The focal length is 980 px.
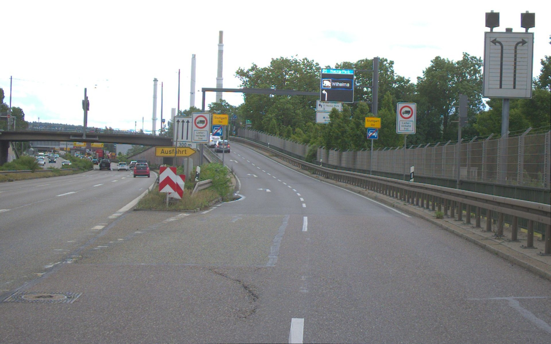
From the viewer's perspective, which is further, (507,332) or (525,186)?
(525,186)

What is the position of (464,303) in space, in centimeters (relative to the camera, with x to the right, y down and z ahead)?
(211, 148, 1086)

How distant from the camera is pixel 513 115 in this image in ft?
114

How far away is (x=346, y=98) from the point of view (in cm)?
7050

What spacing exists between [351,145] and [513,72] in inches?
1924

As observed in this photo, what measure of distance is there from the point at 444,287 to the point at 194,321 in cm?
406

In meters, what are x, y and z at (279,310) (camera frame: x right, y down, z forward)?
(0.06, 1.44, 10.05)

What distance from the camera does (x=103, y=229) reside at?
21.5 m

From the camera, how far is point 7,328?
8.74m

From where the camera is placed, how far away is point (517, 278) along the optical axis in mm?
13444

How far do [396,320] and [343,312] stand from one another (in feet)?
2.01

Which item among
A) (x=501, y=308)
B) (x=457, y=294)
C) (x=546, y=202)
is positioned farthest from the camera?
(x=546, y=202)

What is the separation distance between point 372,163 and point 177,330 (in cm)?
5480

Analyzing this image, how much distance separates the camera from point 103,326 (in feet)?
29.4

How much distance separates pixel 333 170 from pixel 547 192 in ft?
190

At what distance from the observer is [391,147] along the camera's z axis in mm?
58436

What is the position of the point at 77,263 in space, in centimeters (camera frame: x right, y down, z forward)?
(-289, 139, 1451)

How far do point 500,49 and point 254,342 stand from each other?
18588 millimetres

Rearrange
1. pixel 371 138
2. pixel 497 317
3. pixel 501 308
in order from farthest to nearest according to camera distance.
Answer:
pixel 371 138, pixel 501 308, pixel 497 317

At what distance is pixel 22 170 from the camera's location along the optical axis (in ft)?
252

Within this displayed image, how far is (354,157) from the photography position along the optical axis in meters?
71.8

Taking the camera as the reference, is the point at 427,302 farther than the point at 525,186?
No

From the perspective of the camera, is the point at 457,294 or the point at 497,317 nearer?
the point at 497,317
